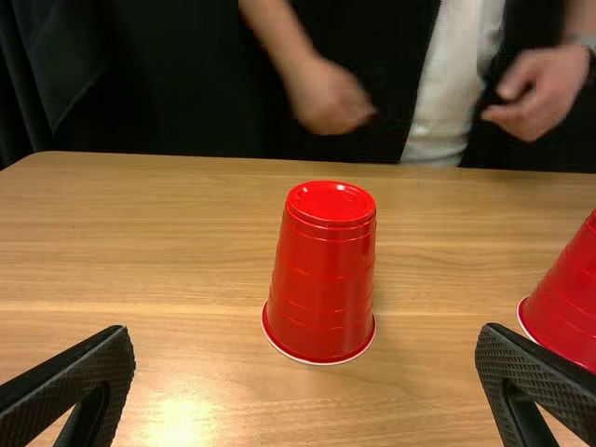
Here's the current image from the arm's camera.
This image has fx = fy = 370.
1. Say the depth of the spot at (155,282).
~0.334 m
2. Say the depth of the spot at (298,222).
~0.232 m
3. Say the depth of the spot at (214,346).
~0.276 m
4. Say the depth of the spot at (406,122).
~0.642 m
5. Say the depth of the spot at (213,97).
~0.635 m
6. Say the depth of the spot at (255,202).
~0.478 m
